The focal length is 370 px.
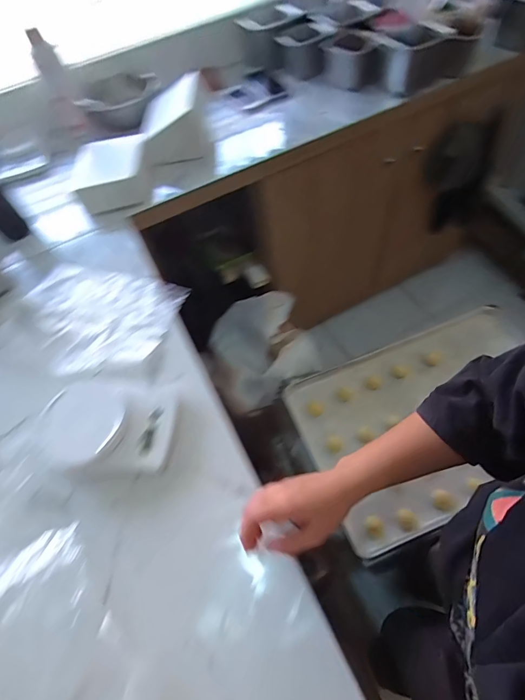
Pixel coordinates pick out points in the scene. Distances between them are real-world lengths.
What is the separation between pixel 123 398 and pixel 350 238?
4.280 feet

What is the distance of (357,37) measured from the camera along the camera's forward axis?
0.923 m

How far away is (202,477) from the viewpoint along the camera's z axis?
487 millimetres

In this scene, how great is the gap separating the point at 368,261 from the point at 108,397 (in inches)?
57.72

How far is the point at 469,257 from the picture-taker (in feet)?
4.624

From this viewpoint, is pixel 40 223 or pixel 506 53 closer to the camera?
pixel 40 223

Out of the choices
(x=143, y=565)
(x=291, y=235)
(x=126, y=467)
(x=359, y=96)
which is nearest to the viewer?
(x=143, y=565)

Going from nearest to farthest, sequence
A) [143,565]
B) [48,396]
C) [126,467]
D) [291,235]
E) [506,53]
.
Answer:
[143,565] → [126,467] → [48,396] → [506,53] → [291,235]

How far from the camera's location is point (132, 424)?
510 millimetres

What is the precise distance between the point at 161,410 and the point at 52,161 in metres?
0.809

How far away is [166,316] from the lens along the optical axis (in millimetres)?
633

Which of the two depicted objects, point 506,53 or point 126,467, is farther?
point 506,53

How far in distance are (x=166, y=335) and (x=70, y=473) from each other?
0.243 metres

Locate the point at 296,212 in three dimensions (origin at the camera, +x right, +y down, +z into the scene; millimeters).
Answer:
(134, -546, 1461)

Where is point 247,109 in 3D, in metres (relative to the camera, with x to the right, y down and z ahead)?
(-0.042, -0.657, 1.005)

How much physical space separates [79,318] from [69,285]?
90mm

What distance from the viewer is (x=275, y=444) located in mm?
1122

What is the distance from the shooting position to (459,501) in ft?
2.408

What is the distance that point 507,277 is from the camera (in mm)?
1485

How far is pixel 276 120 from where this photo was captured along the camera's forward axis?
100.3cm

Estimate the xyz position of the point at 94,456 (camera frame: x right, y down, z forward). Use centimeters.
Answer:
(-22.1, 14.0, 48.6)

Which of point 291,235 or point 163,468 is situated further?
point 291,235

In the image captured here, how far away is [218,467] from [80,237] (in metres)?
0.628
